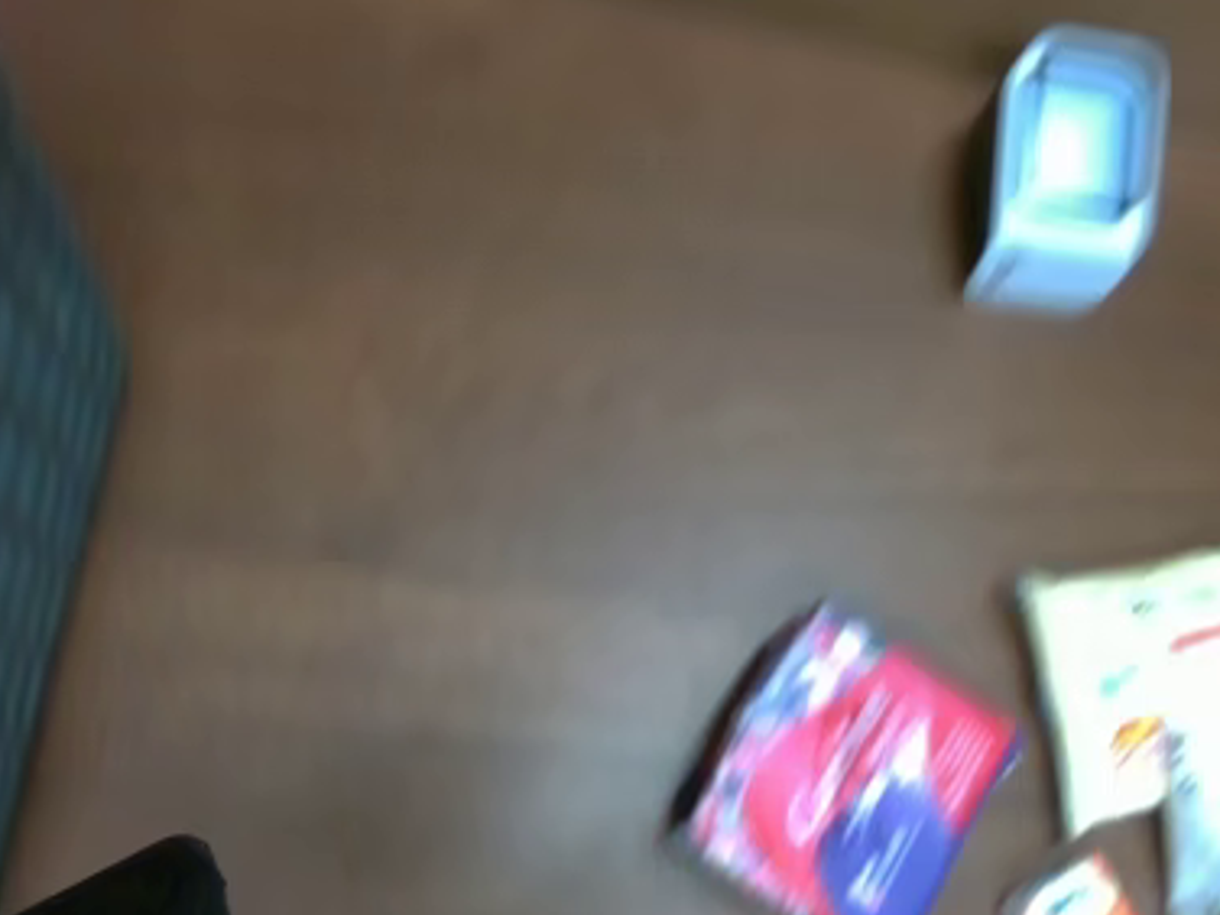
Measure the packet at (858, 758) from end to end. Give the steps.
True span ≈ 13.0 cm
Opposite edges: (774, 909), (913, 660)
Span in pixels = √((913 - 774)² + (909 - 660)²) = 285 px
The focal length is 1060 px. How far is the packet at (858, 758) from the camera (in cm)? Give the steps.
Distance from the camera = focal length · true span / span in pixels = 1060 · 13.0 / 285 = 48.4 cm
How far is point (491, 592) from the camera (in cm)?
52.2
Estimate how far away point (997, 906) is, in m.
0.538
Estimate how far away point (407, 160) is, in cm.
57.2
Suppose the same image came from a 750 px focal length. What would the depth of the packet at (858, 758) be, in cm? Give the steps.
Distance from the camera = focal length · true span / span in pixels = 750 · 13.0 / 285 = 34.2 cm
